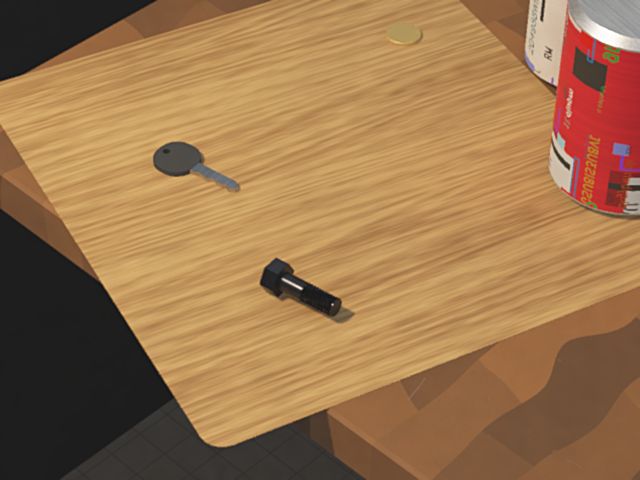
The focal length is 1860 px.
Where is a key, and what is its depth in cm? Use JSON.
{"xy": [187, 164], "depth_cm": 96.3}
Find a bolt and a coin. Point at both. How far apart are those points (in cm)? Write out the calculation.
Bolt: pixel (297, 287), depth ≈ 88.4 cm
Coin: pixel (403, 34), depth ≈ 105.0 cm
Offset in the image plane ≈ 15.1 cm
Depth offset = 105.0 - 88.4 = 16.6 cm
Total distance = sqrt(offset in the image plane^2 + depth offset^2) = sqrt(15.1^2 + 16.6^2) = 22.4 cm
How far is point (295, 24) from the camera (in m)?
1.06
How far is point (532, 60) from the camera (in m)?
1.02
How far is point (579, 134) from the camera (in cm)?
91.6
